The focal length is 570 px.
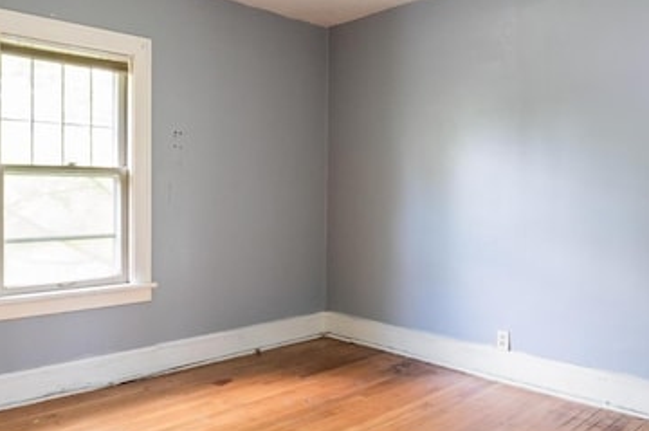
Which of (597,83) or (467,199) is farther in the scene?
(467,199)

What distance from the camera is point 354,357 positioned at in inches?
164

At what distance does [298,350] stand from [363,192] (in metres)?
1.33

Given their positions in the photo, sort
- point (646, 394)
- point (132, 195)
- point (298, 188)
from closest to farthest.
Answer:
1. point (646, 394)
2. point (132, 195)
3. point (298, 188)

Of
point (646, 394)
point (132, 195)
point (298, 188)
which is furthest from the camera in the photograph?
point (298, 188)

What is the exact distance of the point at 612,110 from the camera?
3.13 meters

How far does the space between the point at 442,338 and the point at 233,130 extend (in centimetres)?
211

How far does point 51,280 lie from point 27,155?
74cm

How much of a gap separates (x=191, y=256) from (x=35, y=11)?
1.77 meters

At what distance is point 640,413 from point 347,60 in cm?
320

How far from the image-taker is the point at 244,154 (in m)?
4.27

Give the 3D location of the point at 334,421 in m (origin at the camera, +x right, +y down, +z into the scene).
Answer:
(0.06, 1.07, 3.01)

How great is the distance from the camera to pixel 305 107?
4660 millimetres

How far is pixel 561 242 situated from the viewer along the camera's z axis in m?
3.36

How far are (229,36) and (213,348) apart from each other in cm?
224

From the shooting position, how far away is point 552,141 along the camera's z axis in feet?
11.1

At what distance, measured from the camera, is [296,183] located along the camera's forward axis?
15.2 ft

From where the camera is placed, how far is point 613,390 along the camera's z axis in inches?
123

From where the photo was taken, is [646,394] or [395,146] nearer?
[646,394]

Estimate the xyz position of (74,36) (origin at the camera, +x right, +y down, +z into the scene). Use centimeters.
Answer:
(-146, -105, 337)

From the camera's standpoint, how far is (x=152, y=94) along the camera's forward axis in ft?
12.2

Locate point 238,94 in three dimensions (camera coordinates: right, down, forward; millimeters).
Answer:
(-629, -896, 4215)

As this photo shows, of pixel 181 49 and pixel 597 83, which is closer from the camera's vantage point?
pixel 597 83
